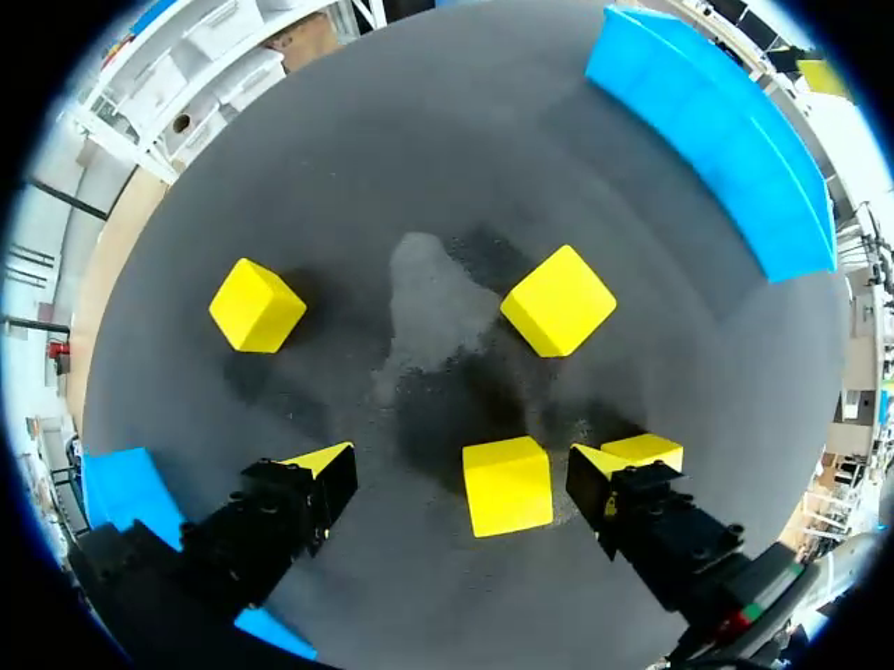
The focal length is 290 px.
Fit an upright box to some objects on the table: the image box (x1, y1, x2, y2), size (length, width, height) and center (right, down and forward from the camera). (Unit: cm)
yellow cube: [462, 437, 553, 537]; [3.2, 3.0, 3.2]; [2.2, 5.7, 10.4] cm
yellow cube: [500, 246, 617, 357]; [3.4, 3.0, 3.1]; [4.1, -1.0, 11.0] cm
yellow cube: [210, 258, 307, 353]; [3.5, 3.4, 3.0]; [-8.5, -1.3, 11.6] cm

